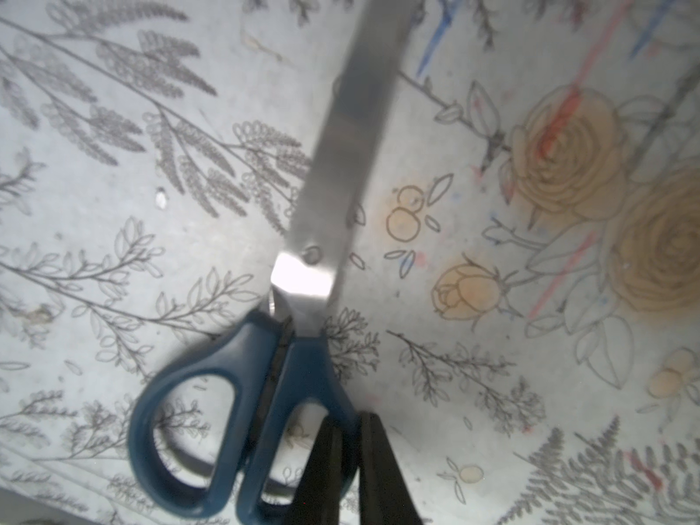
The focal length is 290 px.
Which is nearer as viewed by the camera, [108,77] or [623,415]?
[108,77]

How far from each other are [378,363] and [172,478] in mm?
75

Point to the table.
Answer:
[71, 136]

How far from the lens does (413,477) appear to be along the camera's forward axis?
103mm

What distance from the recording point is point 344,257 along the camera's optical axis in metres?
0.08

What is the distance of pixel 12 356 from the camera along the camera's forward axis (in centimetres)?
8.7

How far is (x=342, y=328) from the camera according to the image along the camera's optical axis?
0.09 m

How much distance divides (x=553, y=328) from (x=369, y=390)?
56mm

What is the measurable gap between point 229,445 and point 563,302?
10.2 centimetres

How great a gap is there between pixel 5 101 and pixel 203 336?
6.8 cm

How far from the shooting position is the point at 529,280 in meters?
0.08

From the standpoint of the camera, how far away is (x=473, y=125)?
6.9cm

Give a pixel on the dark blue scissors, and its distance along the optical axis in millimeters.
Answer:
(312, 272), 79 millimeters

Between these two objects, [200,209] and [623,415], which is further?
[623,415]

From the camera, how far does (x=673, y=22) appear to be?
0.207 ft

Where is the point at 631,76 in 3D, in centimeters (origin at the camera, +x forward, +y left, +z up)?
(6.6, -6.3, 3.9)

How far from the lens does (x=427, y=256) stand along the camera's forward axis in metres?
0.08

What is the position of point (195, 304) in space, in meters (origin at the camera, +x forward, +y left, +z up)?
(0.082, 0.043, -0.011)
